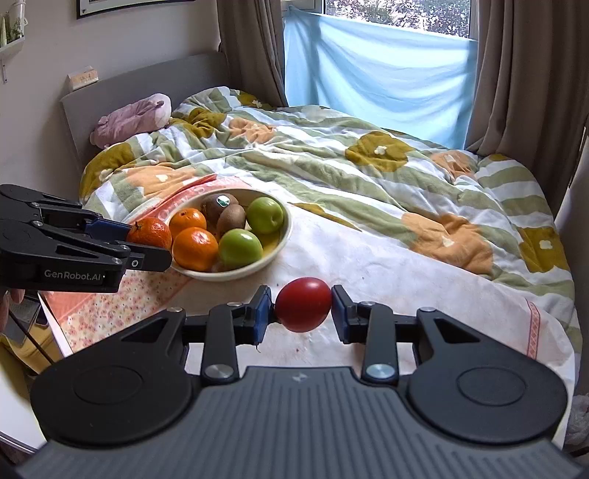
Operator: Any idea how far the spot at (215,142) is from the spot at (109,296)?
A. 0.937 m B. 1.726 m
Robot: A
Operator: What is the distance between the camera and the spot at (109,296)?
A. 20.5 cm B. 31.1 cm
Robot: B
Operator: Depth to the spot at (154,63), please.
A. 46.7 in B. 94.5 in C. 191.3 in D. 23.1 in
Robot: A
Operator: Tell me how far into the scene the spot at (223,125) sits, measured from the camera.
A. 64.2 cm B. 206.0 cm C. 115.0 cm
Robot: C
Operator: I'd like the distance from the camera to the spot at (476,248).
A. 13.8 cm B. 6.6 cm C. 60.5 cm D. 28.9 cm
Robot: C
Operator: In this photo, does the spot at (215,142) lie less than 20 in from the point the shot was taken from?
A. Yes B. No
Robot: B
